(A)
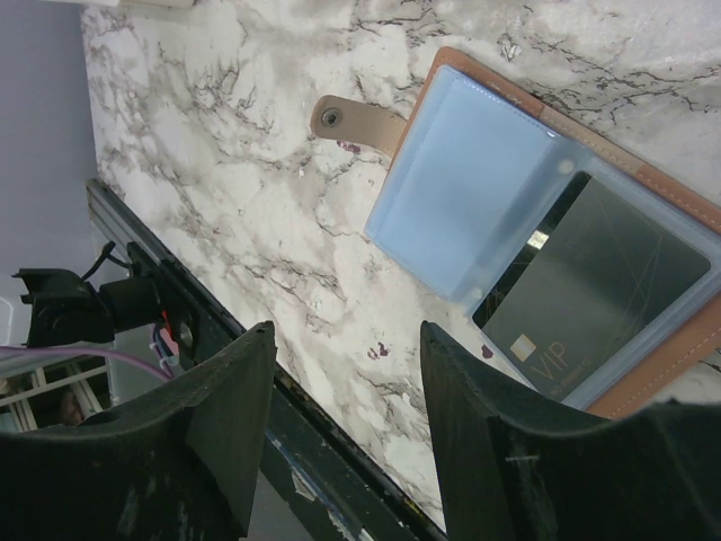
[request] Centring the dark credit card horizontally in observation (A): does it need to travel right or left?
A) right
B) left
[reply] B) left
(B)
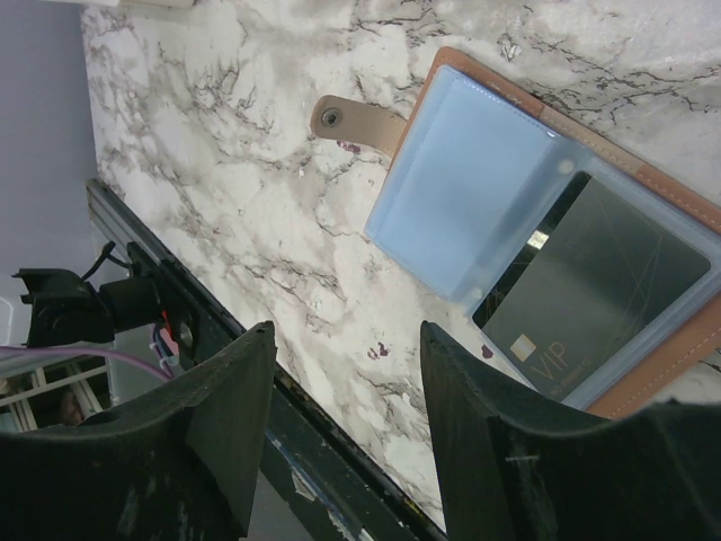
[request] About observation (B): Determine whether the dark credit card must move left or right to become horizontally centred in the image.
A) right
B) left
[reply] B) left
